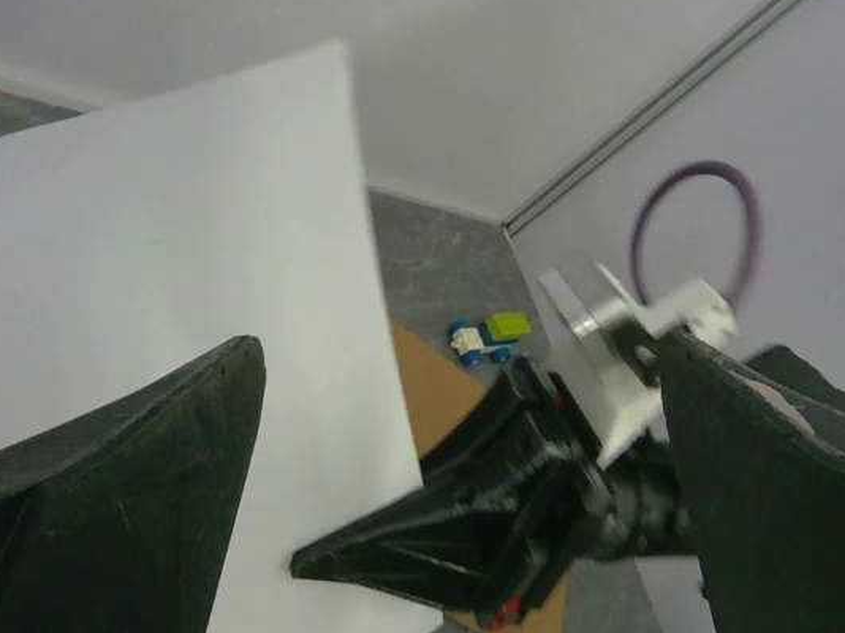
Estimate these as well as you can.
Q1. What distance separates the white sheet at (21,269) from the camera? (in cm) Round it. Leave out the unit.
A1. 30

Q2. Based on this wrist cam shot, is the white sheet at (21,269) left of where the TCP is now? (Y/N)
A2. Y

